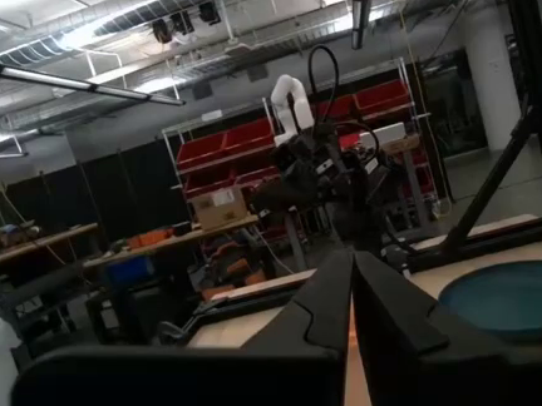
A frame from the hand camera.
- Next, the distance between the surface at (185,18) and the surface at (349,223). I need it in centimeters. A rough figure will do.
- About 406cm.
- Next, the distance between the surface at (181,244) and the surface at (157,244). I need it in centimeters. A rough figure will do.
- About 18cm.
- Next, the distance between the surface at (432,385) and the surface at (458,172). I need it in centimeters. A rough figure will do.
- About 481cm.
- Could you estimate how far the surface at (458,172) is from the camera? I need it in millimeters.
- About 4365mm.
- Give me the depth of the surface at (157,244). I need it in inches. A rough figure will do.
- About 117in.
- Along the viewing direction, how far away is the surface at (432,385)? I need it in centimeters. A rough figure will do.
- About 5cm.
